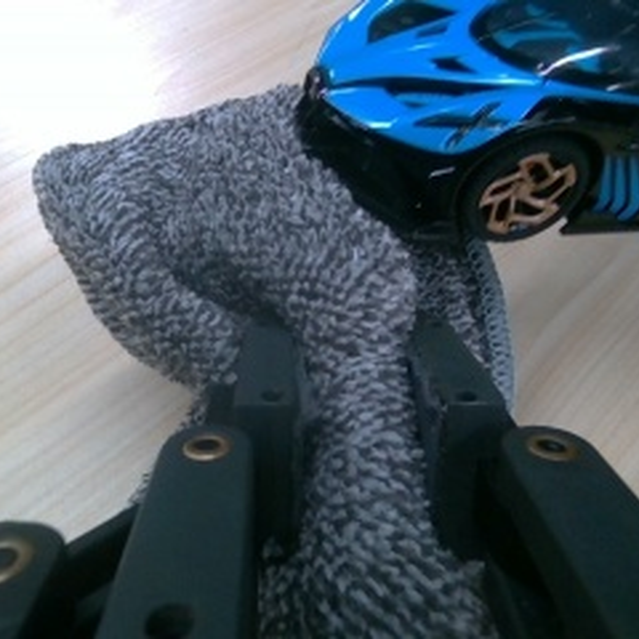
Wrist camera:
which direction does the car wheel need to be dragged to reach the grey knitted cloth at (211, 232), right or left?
Left.
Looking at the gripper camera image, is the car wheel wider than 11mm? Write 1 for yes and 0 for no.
1
